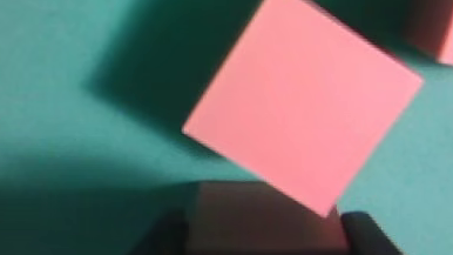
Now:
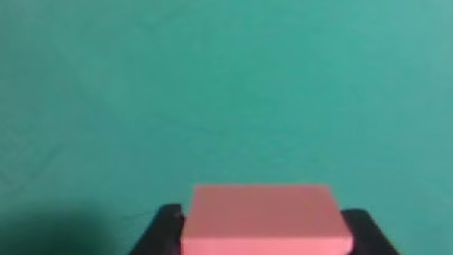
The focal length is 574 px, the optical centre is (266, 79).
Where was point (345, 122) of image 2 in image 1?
out of view
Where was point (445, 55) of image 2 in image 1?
out of view
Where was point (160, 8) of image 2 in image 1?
out of view
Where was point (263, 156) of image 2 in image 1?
out of view
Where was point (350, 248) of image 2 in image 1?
on the gripper
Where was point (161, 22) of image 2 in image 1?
out of view
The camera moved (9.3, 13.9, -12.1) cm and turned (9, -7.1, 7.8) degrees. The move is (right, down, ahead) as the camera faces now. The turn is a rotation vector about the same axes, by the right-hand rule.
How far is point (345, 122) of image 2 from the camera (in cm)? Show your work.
In image 1: out of view, so can't triangulate
Depth ≈ 24.6 cm
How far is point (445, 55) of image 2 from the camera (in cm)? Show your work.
In image 1: out of view, so can't triangulate
Depth ≈ 24.1 cm
